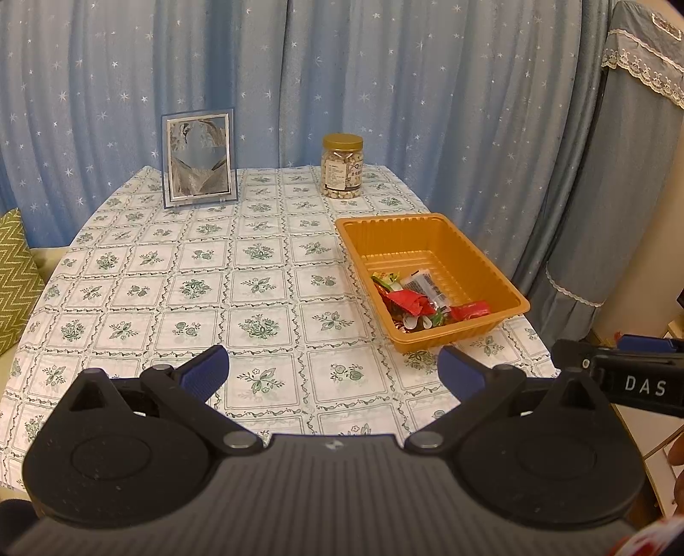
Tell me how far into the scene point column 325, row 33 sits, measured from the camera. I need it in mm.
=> The depth is 743 mm.
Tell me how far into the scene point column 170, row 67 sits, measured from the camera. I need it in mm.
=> The depth is 686 mm.
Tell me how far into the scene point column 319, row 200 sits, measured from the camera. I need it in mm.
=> The depth is 719 mm.
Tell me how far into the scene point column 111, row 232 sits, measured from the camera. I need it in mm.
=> The depth is 568 mm.
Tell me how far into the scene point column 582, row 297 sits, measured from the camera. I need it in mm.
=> The depth is 1099 mm.
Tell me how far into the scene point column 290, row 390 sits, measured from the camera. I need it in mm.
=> The depth is 339 mm.
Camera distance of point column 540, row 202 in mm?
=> Estimated at 1160 mm.
